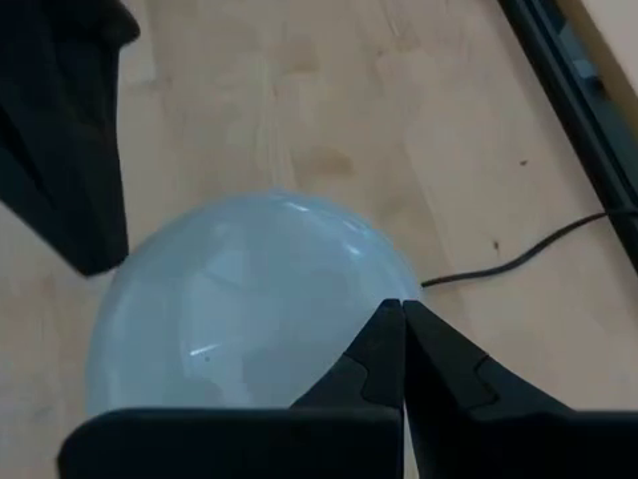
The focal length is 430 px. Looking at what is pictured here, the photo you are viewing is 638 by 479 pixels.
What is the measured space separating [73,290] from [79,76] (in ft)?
0.681

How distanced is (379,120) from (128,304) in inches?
10.00

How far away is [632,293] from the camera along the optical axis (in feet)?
0.903

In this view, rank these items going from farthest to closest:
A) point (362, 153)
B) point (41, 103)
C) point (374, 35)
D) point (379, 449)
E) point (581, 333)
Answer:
point (374, 35)
point (362, 153)
point (581, 333)
point (41, 103)
point (379, 449)

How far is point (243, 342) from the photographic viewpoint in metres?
0.120

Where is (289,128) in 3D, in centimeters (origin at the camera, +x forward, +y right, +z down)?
(33.1, -2.2, -8.3)

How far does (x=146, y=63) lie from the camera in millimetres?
357

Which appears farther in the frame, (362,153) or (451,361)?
(362,153)

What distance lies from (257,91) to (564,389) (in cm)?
30.2

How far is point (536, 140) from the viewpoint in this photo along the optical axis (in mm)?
318

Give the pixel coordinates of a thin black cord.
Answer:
[527, 253]

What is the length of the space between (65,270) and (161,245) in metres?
0.215

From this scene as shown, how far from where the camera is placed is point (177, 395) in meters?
0.116

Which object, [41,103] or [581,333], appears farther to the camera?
[581,333]

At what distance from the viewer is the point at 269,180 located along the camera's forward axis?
1.039 feet

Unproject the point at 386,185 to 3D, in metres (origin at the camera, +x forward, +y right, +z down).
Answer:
(0.311, 0.049, -0.039)

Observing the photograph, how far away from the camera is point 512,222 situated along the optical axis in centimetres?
29.7

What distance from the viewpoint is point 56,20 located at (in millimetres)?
127
